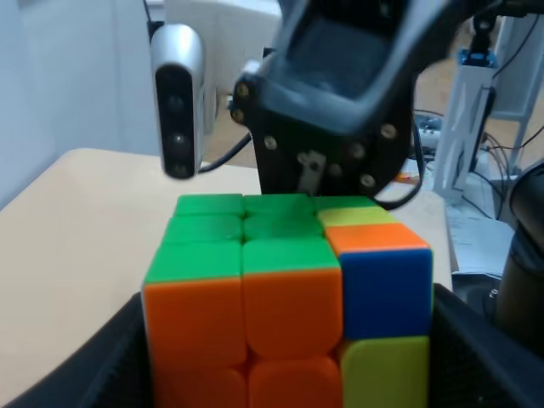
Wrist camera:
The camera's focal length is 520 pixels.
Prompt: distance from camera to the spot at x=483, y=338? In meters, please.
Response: 0.090

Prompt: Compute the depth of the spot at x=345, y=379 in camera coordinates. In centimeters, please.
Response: 9.8

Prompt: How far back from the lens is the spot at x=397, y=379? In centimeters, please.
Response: 9.9

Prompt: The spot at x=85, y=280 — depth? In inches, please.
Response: 23.6

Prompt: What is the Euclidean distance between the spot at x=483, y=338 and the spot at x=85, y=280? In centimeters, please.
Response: 57.1

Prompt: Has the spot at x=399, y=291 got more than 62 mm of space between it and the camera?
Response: yes

